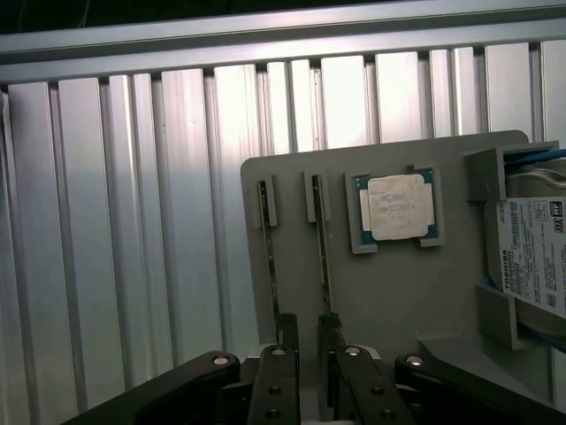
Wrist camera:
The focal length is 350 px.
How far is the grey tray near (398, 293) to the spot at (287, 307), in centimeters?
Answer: 8.0 centimeters
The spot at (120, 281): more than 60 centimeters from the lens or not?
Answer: no
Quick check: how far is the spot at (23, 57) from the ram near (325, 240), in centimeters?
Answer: 26.6 centimeters
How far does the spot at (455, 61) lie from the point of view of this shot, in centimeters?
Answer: 25.2 centimeters
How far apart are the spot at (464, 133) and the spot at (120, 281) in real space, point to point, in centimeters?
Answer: 28.0 centimeters
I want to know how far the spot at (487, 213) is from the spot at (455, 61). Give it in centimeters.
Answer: 11.4 centimeters
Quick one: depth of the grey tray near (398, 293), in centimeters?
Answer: 25.0 centimeters
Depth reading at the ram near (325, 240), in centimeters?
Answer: 22.4 centimeters
